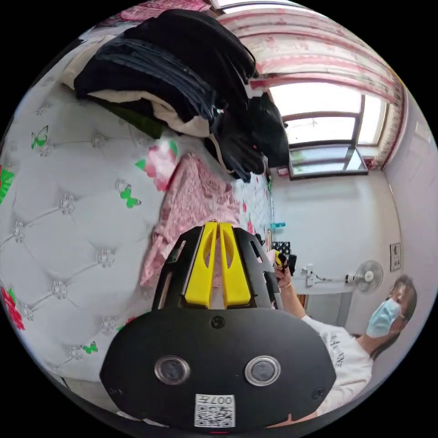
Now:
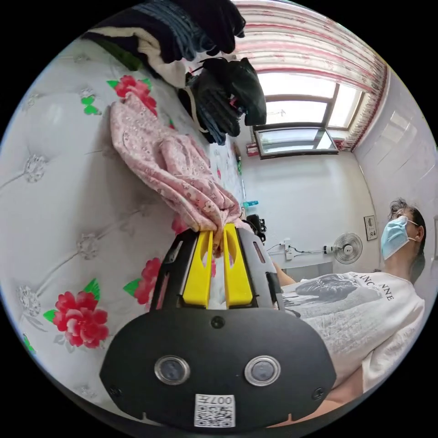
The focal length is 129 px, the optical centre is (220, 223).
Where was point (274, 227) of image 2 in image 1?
[299, 250]
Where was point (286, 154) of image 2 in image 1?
[315, 176]
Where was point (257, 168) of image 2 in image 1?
[287, 189]
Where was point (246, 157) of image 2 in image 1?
[276, 177]
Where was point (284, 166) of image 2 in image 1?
[314, 188]
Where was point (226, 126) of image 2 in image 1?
[251, 166]
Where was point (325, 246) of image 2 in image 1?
[347, 275]
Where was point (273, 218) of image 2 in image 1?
[300, 242]
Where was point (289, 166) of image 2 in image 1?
[319, 187]
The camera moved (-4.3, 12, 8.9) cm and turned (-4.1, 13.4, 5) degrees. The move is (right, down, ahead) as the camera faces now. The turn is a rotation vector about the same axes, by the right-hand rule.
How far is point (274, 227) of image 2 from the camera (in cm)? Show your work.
Match in image 1: (299, 250)
Lens distortion: too large to triangulate
Depth by eye ≈ 177.5 cm
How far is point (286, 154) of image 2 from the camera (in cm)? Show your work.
Match in image 1: (315, 176)
Lens distortion: too large to triangulate
Depth by eye ≈ 154.3 cm
